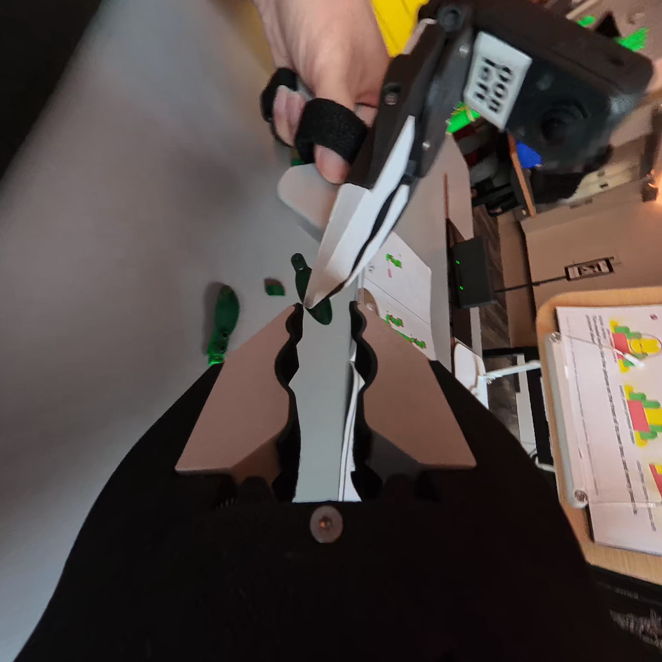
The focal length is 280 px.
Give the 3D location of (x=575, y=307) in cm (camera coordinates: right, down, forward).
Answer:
(34.0, -3.3, 38.7)

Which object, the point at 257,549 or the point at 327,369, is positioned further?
the point at 327,369

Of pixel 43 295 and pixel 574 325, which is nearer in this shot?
pixel 43 295

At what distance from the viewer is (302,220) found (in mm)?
190

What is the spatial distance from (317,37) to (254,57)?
14.0 cm

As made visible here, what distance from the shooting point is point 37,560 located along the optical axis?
11.1 centimetres

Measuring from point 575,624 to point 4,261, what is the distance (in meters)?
0.201

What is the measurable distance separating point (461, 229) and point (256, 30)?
0.524 metres

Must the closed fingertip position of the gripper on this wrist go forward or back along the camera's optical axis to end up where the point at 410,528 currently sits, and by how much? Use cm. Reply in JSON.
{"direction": "back", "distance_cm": 10.4}

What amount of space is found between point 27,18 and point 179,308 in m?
0.133

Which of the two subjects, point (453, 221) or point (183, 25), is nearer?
point (183, 25)

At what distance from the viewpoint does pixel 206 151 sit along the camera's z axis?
0.191 metres

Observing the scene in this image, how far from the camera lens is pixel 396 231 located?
0.386 meters

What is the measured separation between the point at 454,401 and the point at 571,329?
1.372 ft

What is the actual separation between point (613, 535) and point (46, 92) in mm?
580

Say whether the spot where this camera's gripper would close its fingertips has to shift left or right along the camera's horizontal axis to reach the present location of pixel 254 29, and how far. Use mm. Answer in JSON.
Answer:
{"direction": "left", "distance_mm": 64}

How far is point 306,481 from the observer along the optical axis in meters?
0.213

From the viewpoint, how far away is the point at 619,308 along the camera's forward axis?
373 millimetres

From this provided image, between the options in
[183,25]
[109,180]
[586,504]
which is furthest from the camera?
[586,504]

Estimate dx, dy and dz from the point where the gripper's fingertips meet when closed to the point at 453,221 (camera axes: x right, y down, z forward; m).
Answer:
(0.261, -0.218, 0.434)

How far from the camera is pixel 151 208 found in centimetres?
16.1

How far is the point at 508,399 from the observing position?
3637 millimetres

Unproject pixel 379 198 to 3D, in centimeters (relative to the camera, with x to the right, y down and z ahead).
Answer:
(2.4, -6.6, 13.8)

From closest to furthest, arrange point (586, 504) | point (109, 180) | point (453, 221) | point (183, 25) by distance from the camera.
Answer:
1. point (109, 180)
2. point (183, 25)
3. point (586, 504)
4. point (453, 221)

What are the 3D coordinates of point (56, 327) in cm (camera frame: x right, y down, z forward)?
(-12.3, -0.2, 12.5)

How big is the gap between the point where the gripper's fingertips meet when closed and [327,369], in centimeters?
10.5

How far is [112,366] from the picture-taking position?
5.41 inches
